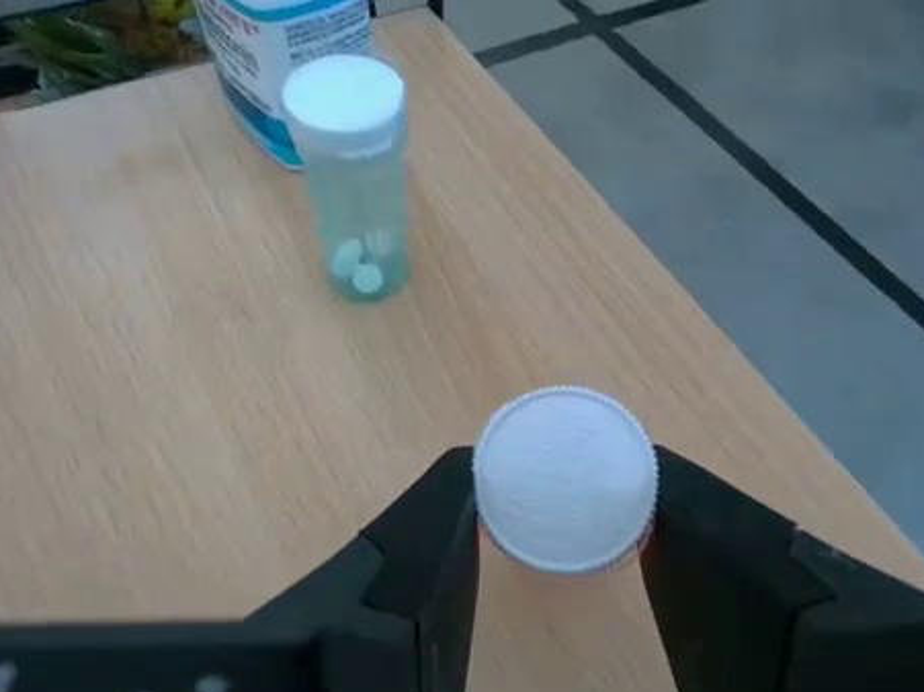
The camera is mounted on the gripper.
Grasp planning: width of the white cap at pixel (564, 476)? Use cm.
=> That'd be about 2.5 cm.
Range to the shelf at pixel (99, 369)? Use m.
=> The shelf at pixel (99, 369) sits about 0.170 m away.
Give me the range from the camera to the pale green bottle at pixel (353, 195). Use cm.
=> 15.2 cm or so.
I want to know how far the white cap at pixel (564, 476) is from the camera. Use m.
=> I'd say 0.092 m.
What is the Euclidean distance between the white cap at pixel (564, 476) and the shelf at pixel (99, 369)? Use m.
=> About 0.138 m apart.
